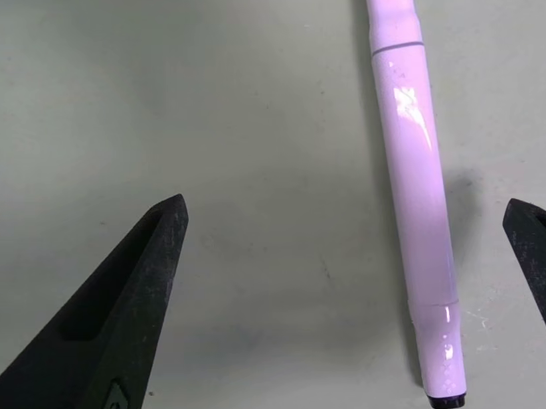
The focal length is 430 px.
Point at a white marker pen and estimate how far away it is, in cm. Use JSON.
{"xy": [418, 200], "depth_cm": 13.5}
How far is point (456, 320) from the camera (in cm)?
14.2
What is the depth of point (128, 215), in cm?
15.0
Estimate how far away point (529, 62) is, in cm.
14.1
